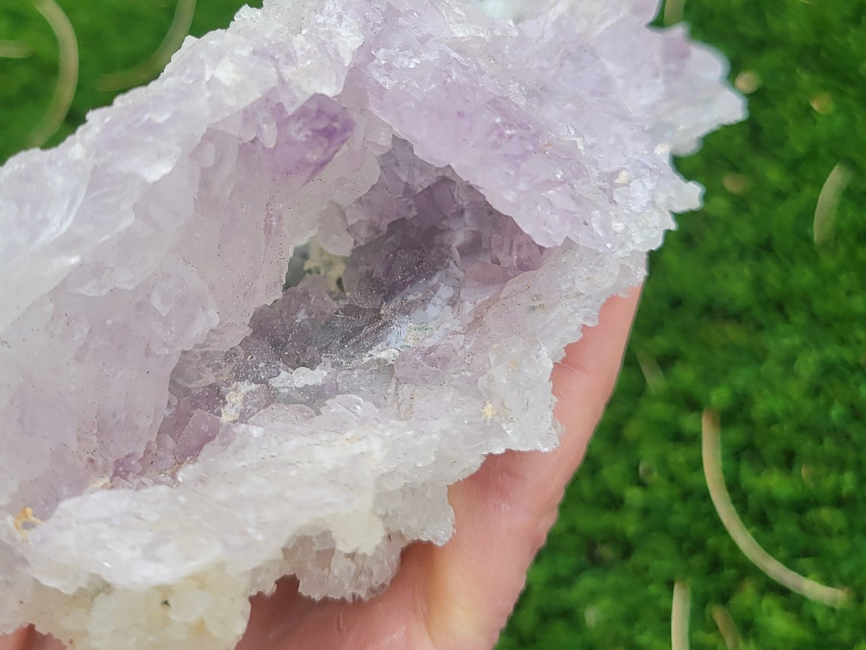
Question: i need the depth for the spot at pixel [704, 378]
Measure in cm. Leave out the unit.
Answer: 43.9

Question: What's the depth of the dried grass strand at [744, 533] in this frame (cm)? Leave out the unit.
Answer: 41.8

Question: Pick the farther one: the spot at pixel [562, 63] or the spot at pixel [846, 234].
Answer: spot at pixel [846, 234]

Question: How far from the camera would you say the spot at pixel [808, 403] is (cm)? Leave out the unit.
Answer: 43.1

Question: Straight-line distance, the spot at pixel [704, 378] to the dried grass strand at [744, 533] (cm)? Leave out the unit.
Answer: 4.5

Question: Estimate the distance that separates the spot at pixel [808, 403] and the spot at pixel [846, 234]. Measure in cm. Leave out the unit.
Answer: 5.3

